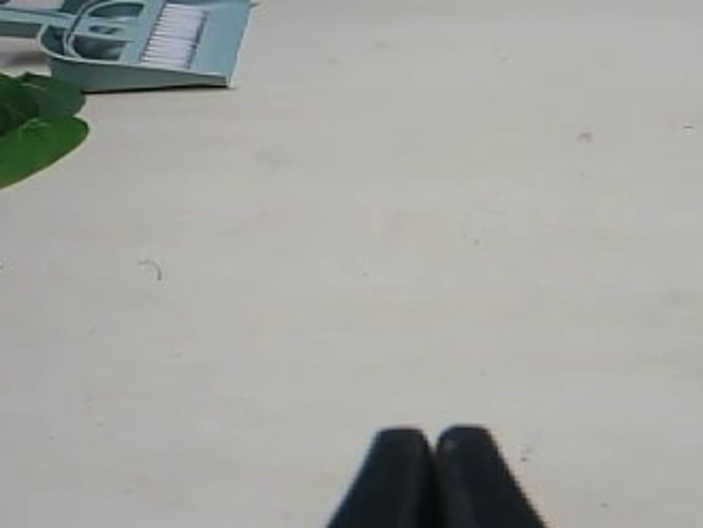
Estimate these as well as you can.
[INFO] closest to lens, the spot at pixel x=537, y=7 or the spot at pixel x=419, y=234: The spot at pixel x=419, y=234
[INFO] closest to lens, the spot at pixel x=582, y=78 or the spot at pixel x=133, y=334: The spot at pixel x=133, y=334
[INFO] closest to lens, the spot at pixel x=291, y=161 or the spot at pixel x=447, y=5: The spot at pixel x=291, y=161
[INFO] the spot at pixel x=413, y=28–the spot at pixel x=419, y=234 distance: 213 millimetres
